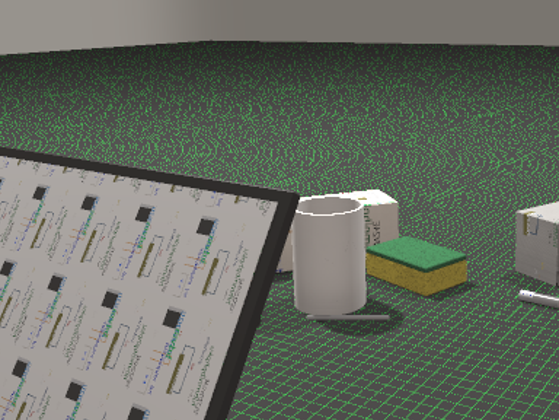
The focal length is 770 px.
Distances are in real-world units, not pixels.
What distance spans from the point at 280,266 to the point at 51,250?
35.0 cm

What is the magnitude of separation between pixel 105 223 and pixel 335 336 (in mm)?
256

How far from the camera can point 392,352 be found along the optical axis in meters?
0.684

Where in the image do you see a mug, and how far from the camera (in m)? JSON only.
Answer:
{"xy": [329, 255], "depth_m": 0.756}

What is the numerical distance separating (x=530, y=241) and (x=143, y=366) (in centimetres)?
48.6

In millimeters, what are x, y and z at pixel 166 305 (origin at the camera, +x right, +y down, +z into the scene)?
(-70, 60, 509)

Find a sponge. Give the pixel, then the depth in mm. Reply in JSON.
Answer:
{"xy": [417, 264], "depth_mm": 804}

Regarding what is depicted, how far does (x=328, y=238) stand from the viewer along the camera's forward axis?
0.751 metres

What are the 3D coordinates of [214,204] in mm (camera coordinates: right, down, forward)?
(-41, -4, 515)

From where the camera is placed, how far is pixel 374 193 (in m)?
0.963

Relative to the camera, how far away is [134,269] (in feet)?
1.766

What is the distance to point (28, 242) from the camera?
2.023ft

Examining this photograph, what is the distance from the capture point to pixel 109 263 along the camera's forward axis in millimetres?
555

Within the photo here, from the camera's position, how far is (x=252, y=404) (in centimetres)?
61.7

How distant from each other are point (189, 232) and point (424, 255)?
0.379m

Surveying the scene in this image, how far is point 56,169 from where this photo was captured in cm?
62.9
